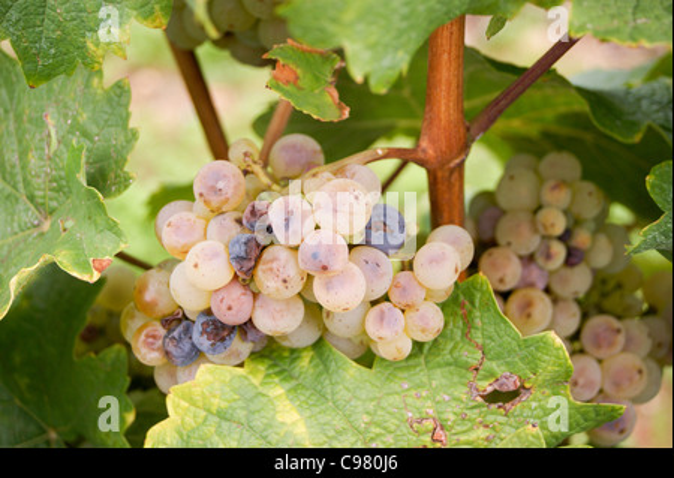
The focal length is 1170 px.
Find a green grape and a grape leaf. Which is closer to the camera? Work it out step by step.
Green grape: pixel (529, 310), depth ~ 32.8 cm
Grape leaf: pixel (388, 393), depth ~ 29.6 cm
Compare the depths: 29.6 < 32.8
Answer: grape leaf
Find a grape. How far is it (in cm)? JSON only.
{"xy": [342, 207], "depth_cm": 27.2}
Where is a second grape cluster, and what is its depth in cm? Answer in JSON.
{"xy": [288, 265], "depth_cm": 27.5}
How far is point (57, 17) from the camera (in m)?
0.292
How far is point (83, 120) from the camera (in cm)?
31.3
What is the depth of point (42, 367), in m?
0.349
